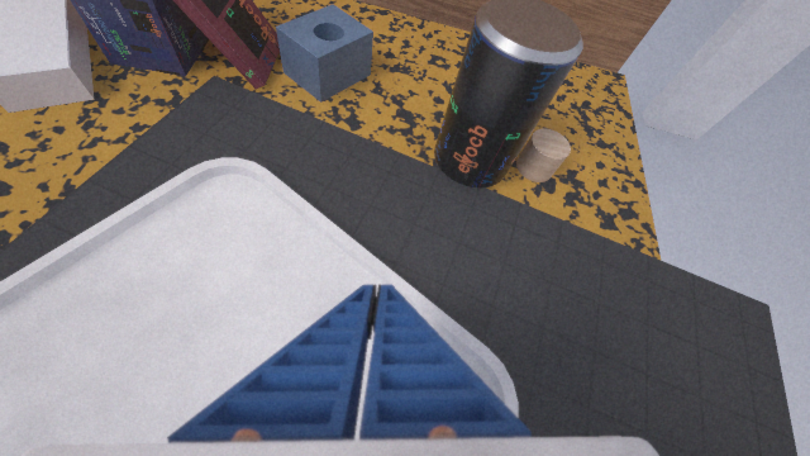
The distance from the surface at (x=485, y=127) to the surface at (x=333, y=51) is 151 mm.
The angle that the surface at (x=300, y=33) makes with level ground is 1°.
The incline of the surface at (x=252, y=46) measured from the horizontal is 57°.
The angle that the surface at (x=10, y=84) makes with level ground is 90°.
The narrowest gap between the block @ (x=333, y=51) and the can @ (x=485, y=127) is 105 mm.
